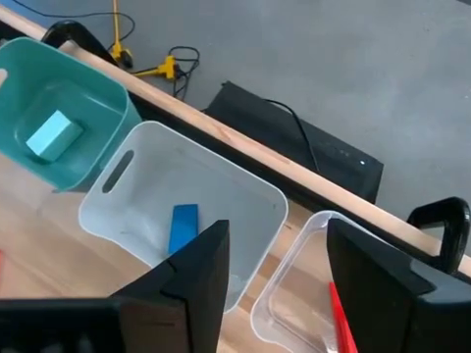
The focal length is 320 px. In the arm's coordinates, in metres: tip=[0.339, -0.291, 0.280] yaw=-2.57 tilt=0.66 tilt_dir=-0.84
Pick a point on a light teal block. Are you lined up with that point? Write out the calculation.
Light teal block: pixel (52, 134)
Spot straight below the gripper: (291, 260)
Offset right in the picture ≈ -0.304 m
Offset up in the picture ≈ 0.155 m
Picture right, in the arm's axes = (cos(yaw), sin(yaw)) = (cos(-2.57), sin(-2.57)) = (-0.841, -0.541)
Picture up, in the arm's axes = (-sin(yaw), cos(yaw)) = (0.541, -0.841)
Move = offset right × picture right + offset up × picture up = -0.304 × (-0.841, -0.541) + 0.155 × (0.541, -0.841) = (0.340, 0.034) m
Target = tip + move = (0.339, -0.291) + (0.340, 0.034) = (0.679, -0.257) m
Distance to move = √(0.340² + 0.034²) = 0.342 m
Lined up (within 0.02 m)? 0.342 ≥ 0.02, so no
